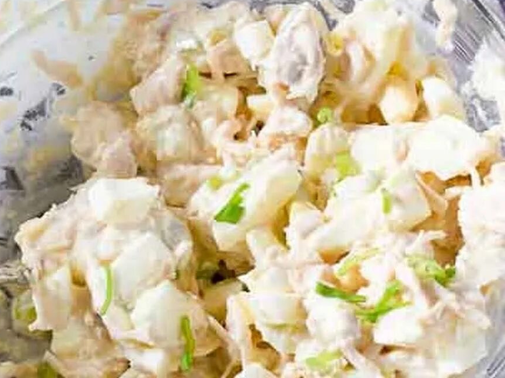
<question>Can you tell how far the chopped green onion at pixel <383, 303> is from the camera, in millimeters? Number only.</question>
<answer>507</answer>
